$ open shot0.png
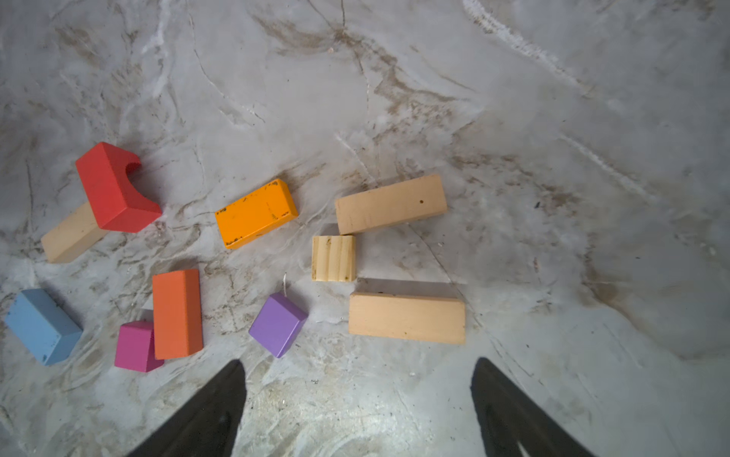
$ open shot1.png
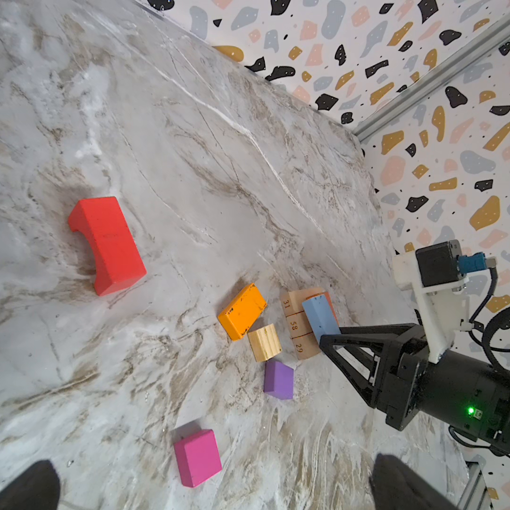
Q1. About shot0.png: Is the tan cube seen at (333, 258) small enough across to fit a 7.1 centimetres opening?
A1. Yes

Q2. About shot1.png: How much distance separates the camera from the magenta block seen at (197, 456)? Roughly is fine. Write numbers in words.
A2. Twenty-four centimetres

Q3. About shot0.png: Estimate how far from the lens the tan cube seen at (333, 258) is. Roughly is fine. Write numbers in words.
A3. Eighteen centimetres

